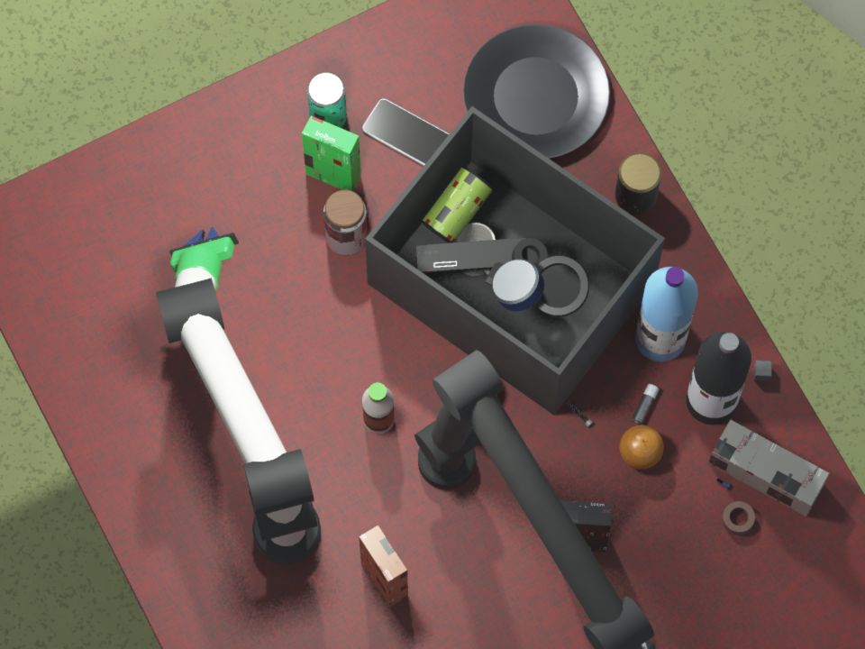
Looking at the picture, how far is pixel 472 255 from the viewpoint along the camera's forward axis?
4.99 metres

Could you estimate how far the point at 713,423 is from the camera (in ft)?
16.41

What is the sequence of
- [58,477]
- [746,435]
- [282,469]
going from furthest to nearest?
[58,477], [746,435], [282,469]

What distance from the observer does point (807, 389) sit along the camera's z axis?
19.642 ft

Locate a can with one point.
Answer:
(638, 183)

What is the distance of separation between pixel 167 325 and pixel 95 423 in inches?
13.04

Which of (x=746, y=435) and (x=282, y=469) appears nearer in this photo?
(x=282, y=469)

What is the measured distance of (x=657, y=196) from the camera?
16.893ft

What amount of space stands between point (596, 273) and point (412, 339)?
1.120ft

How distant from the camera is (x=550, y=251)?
5111mm

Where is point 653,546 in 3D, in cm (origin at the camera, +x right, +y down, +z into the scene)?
(37.3, 37.4, 494.0)

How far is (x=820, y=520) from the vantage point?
495.6 cm

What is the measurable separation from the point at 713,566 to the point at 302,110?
109.0 centimetres

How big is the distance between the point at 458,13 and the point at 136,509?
107.4 centimetres

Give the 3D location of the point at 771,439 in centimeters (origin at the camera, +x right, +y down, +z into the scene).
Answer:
(57.9, 19.6, 500.3)

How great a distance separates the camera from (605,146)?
16.996 ft

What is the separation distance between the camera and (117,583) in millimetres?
5849

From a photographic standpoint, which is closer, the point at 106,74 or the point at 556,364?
the point at 556,364
